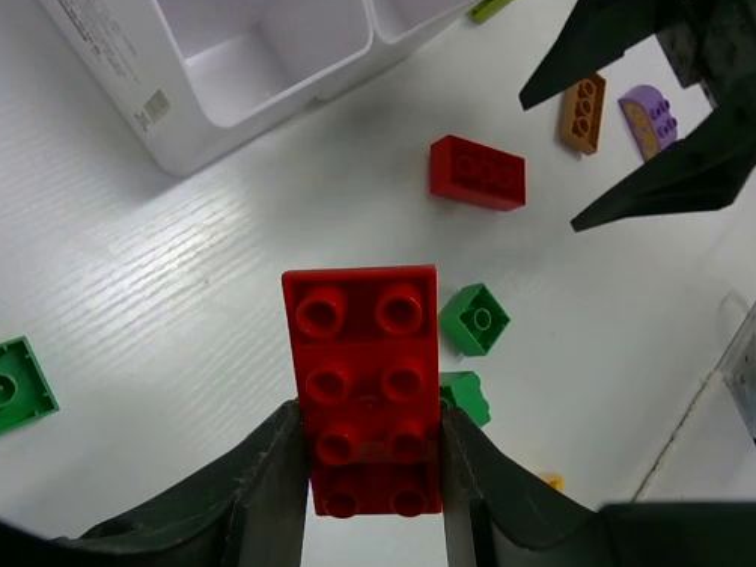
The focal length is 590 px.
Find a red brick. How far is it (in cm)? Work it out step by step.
Pixel: (363, 389)
Opposite edges: (298, 396), (438, 390)
Apparent size = √((438 - 298)² + (396 - 390)²) = 140 px
Physical size ≈ 3.0 cm
Distance from the camera = focal length · physical size / apparent size = 590 · 3.0 / 140 = 12.6 cm
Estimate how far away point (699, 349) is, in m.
0.523
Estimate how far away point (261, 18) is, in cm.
29.8
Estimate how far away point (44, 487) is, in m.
0.242
